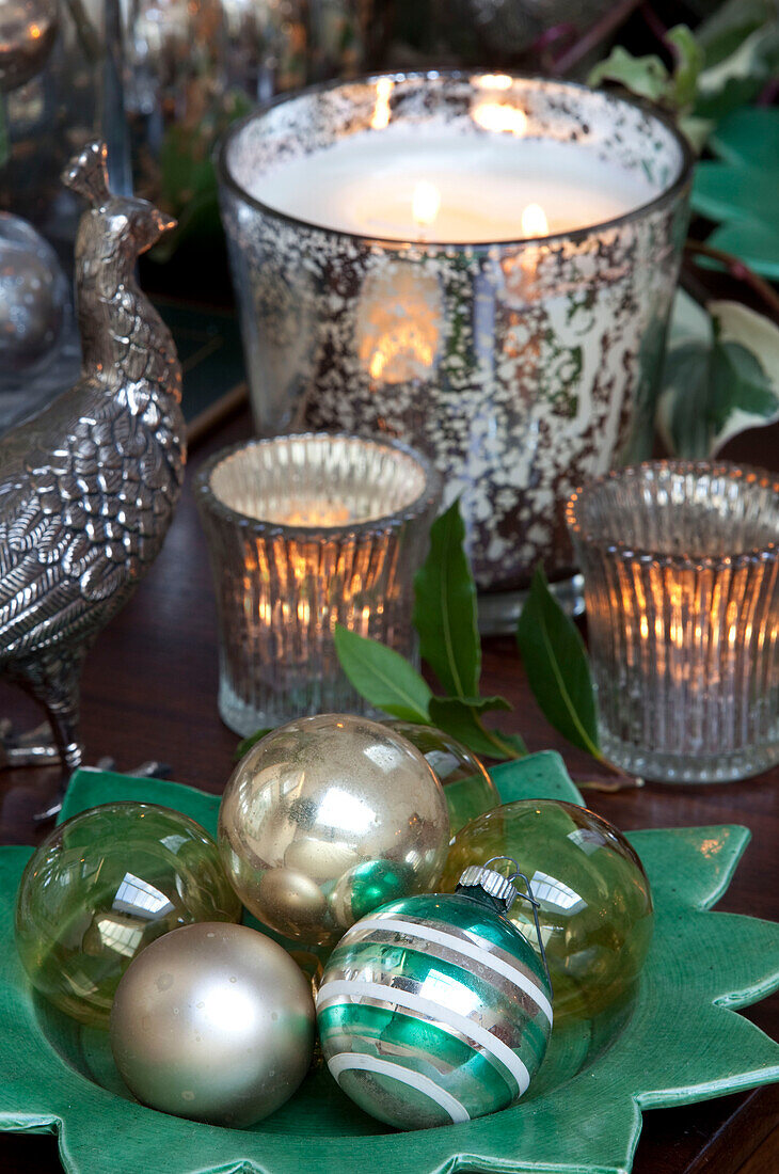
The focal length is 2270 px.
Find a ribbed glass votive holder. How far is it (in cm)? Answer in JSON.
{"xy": [309, 565], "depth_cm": 65.4}
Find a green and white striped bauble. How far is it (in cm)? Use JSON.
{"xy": [434, 1011], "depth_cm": 49.2}
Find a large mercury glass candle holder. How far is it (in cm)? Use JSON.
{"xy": [462, 288], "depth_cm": 68.1}
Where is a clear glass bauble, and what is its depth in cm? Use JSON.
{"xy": [570, 895], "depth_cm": 53.4}
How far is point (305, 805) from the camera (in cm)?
52.5
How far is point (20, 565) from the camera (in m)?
0.586
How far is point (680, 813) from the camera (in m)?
0.660
